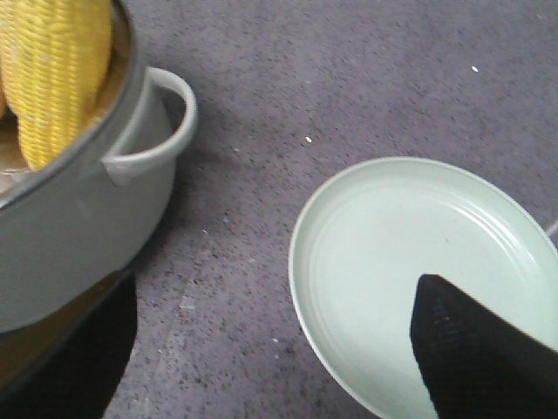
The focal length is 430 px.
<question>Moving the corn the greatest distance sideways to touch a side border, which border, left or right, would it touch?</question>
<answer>Right</answer>
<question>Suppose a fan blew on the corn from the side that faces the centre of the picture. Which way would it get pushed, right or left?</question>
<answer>Left</answer>
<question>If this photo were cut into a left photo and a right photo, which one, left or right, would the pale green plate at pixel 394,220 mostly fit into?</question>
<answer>Right</answer>
